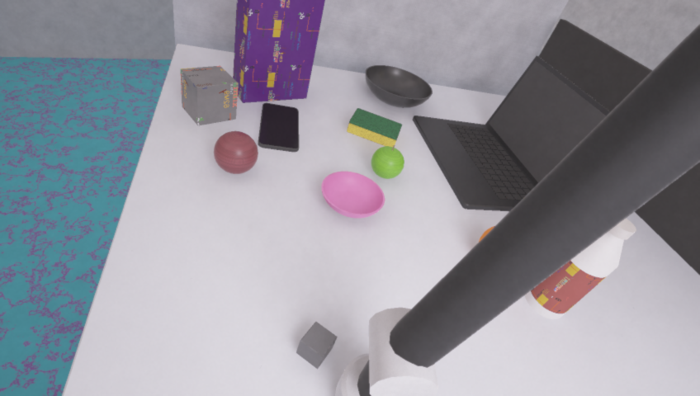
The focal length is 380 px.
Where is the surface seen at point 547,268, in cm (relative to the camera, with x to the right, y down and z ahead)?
(11.3, 4.0, 21.6)

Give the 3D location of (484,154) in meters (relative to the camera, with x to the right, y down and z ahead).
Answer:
(0.294, -0.095, 0.829)

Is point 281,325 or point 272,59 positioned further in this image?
point 272,59

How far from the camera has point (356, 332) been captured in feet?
1.472

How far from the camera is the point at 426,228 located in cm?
62.0

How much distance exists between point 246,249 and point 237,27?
1.462ft

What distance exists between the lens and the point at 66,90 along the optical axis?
206.2cm

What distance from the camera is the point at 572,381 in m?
0.472

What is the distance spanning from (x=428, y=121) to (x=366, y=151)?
22.0cm

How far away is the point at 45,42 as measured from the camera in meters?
2.198

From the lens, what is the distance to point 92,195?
1.578 meters

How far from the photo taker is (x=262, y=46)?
2.319 ft

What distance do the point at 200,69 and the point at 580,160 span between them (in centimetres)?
64.6

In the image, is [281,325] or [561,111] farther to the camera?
[561,111]

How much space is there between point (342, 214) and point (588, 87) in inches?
30.81

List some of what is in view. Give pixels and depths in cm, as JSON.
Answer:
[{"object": "sponge", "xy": [374, 128], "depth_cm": 76.5}, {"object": "laptop", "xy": [513, 139], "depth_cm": 86.2}, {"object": "phone", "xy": [279, 128], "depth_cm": 71.6}, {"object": "ball", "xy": [235, 152], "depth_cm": 55.7}]

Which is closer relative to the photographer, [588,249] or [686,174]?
[588,249]

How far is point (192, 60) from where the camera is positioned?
2.776 ft
